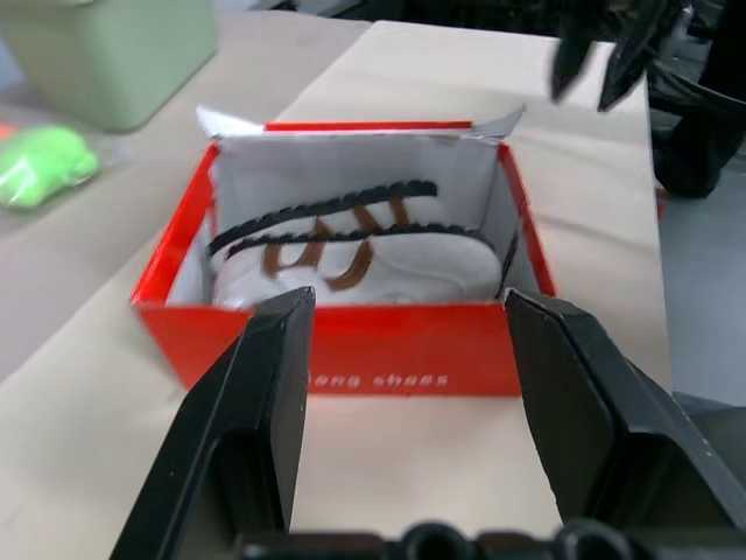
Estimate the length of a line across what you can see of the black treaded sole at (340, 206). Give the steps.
True size ~ 14.8 cm
Endpoints: (212, 241), (431, 182)
Size in the image = sqrt((431 - 212)**2 + (241 - 182)**2) = 227 px
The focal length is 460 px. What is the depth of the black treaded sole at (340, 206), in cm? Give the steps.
Depth = focal length * true size / size in the image = 460 * 14.8 / 227 = 30.0 cm
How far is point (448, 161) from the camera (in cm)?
30.8
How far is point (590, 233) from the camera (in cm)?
35.5
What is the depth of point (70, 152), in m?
0.401
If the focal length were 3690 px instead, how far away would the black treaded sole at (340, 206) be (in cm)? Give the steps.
Depth = focal length * true size / size in the image = 3690 * 14.8 / 227 = 240.6 cm
